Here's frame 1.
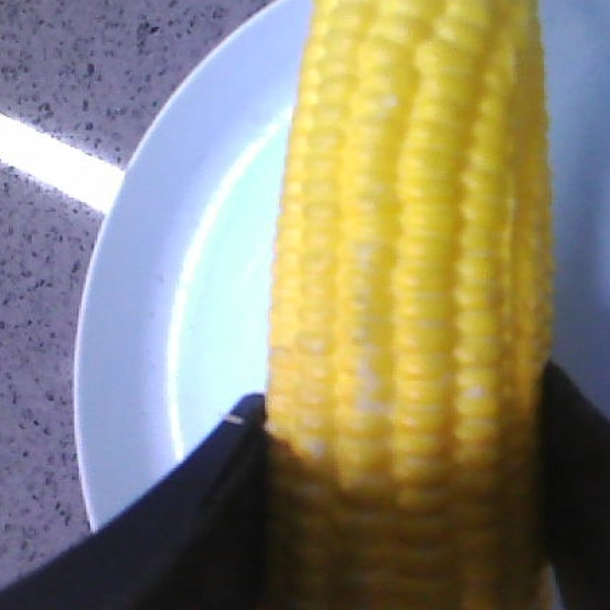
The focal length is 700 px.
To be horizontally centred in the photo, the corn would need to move left.
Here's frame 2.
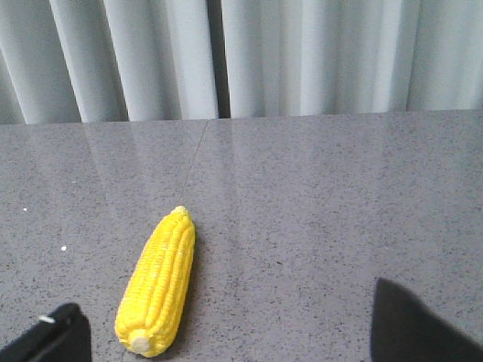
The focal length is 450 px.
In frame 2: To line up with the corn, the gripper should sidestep left.
